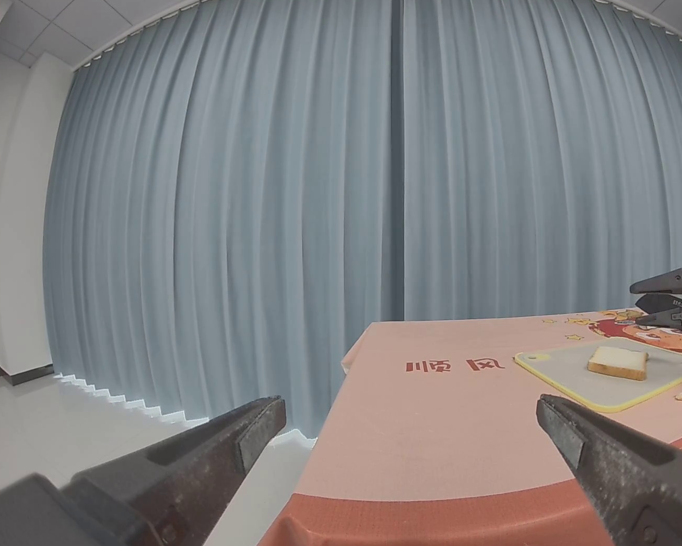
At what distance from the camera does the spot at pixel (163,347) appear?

1.467 m

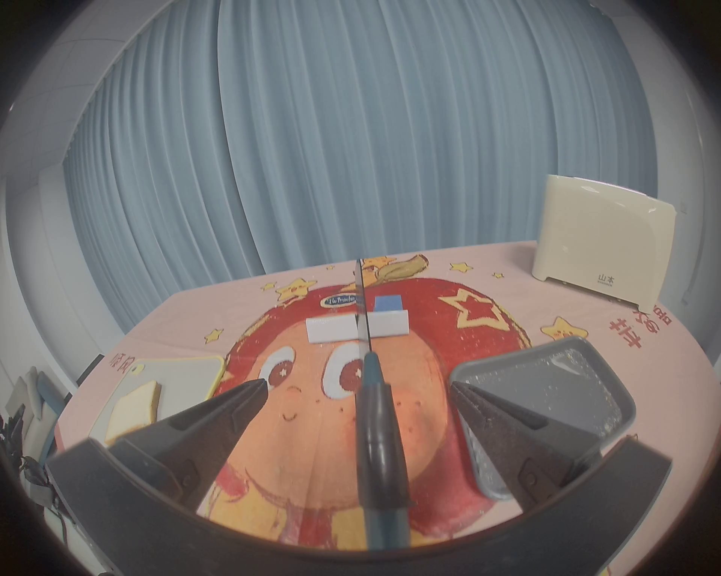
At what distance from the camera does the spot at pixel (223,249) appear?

0.948 m

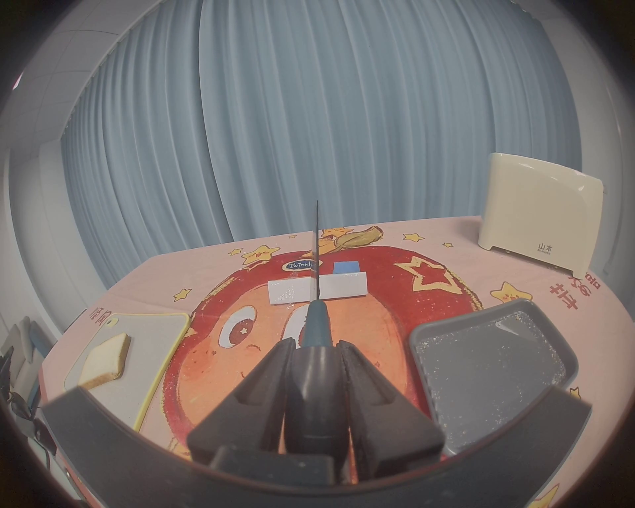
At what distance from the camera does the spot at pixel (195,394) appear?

0.103 m

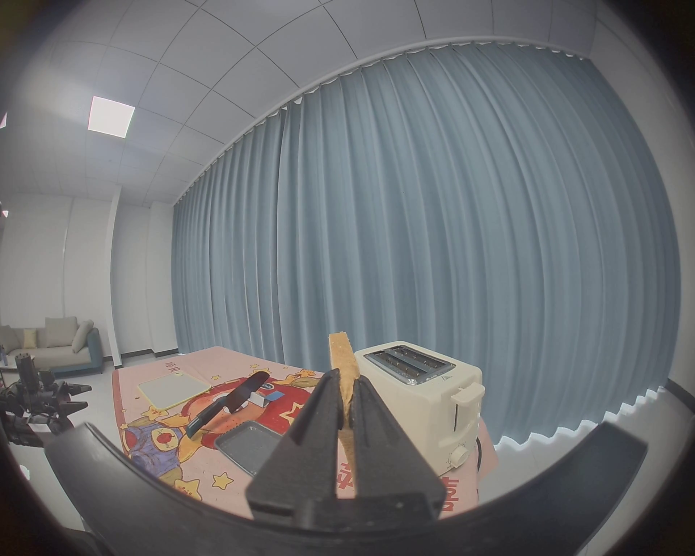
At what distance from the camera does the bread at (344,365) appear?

0.094 m

